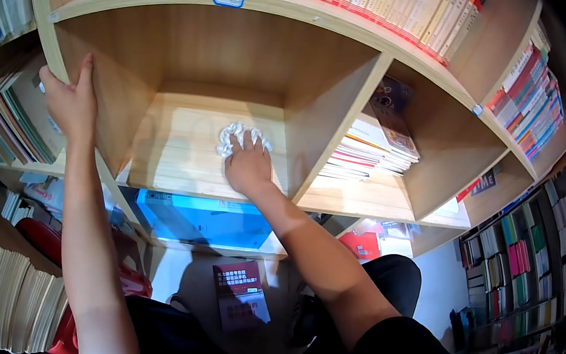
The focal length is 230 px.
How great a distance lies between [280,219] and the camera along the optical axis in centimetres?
38.1

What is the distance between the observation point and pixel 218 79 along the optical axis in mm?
659

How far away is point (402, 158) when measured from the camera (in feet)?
1.995

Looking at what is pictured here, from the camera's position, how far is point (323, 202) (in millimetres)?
527

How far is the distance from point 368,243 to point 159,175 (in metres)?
0.710

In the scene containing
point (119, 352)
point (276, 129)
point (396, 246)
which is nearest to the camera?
point (119, 352)

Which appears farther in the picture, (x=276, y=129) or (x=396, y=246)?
(x=396, y=246)

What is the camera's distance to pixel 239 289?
64.1 cm

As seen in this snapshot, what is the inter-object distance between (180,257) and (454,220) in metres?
1.006

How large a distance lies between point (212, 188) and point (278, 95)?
1.346ft

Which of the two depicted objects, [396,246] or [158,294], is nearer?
[158,294]

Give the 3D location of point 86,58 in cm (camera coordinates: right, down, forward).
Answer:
(-26.2, -17.9, 20.2)

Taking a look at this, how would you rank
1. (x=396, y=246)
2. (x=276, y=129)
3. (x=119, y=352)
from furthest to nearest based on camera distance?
(x=396, y=246)
(x=276, y=129)
(x=119, y=352)

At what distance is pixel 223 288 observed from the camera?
626mm

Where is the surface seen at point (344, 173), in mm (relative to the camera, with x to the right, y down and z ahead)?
(152, -10, 557)

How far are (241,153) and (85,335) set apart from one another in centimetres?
43.2

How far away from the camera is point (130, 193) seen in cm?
49.5

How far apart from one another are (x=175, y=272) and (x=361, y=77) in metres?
0.830

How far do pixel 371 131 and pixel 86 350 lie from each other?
62.5 centimetres

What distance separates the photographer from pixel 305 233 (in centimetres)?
36.3

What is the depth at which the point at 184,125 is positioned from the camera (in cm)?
53.0

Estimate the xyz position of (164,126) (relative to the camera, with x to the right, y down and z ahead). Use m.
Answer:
(-0.292, -0.133, 0.515)
